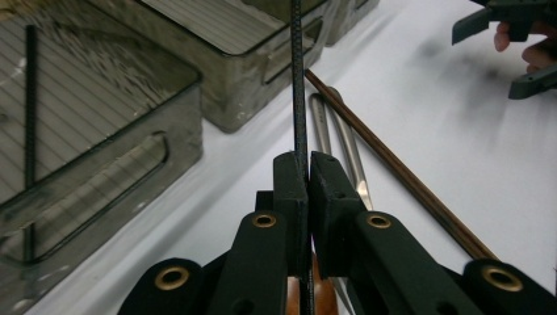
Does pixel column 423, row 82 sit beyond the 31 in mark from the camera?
No
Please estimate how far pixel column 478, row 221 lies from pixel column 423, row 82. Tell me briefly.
The distance of pixel column 478, row 221 from pixel column 423, row 82 is about 164 mm.
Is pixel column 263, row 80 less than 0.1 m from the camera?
No
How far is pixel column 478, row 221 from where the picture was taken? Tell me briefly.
Seen from the camera, pixel column 478, row 221 lies at a depth of 229 mm.
